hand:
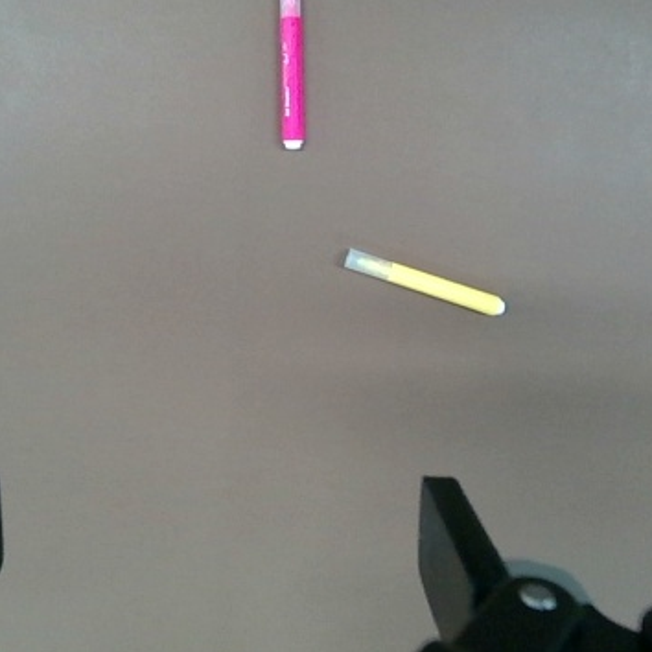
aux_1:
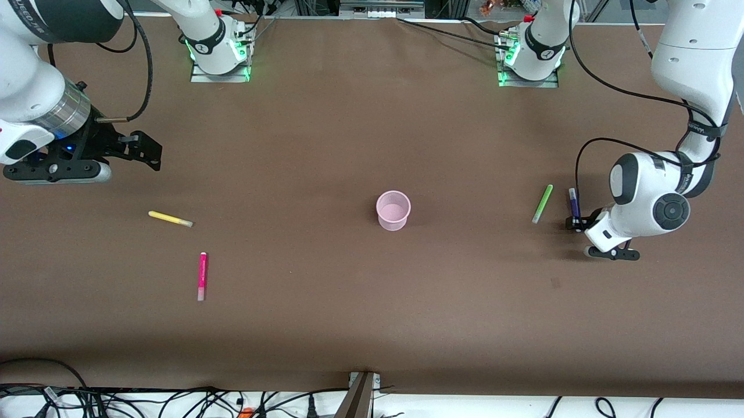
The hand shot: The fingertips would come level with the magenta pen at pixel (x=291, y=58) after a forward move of 38.8 centimetres.
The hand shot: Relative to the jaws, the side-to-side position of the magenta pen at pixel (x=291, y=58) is 3.4 centimetres to the right.
